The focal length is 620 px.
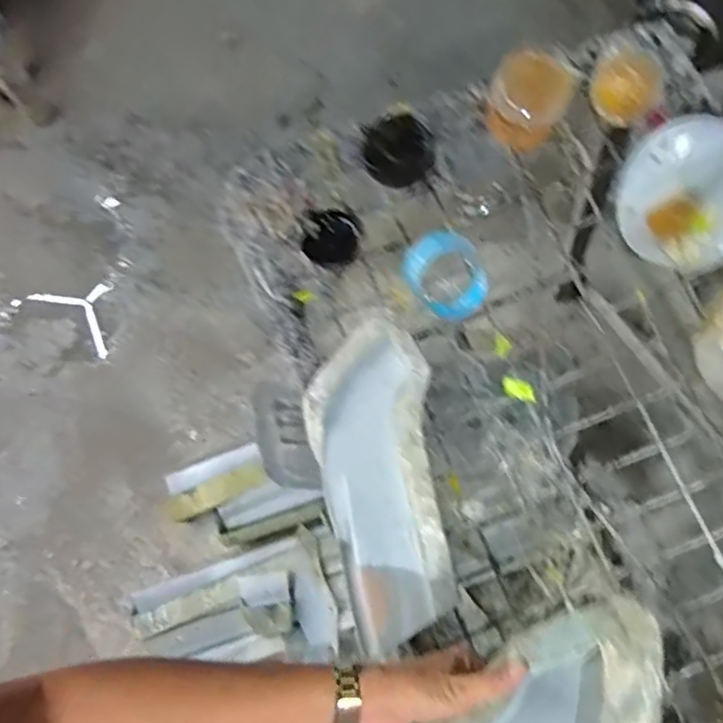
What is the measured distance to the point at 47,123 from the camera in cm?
217.8

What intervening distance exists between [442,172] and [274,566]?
0.951 meters

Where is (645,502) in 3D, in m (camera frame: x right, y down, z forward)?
(0.319, 0.158, 0.660)

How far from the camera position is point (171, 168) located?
1980mm

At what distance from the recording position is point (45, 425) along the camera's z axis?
66.46 inches

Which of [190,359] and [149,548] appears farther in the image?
[190,359]

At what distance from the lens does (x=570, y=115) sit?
81.4 centimetres

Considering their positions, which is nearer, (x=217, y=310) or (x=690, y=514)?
(x=690, y=514)

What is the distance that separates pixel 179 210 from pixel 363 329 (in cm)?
135.5

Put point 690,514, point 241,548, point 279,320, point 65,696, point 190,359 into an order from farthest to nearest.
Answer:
point 190,359
point 241,548
point 279,320
point 690,514
point 65,696

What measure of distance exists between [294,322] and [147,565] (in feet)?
3.268

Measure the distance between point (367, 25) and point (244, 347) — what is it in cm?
122.1

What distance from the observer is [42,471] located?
1.592 metres

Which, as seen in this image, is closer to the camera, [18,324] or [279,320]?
[279,320]

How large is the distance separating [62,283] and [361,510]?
156.0 cm

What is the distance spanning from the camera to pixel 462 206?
0.767 meters

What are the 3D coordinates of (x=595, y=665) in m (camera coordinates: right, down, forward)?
(0.181, 0.235, 0.446)

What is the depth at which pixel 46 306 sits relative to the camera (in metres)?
1.786

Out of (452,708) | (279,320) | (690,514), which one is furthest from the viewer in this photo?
(279,320)

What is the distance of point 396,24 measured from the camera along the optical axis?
2150 millimetres

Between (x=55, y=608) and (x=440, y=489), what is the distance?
123.2 centimetres

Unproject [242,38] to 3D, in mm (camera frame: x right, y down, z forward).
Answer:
(-385, -1067, 2248)

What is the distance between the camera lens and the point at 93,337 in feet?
5.726
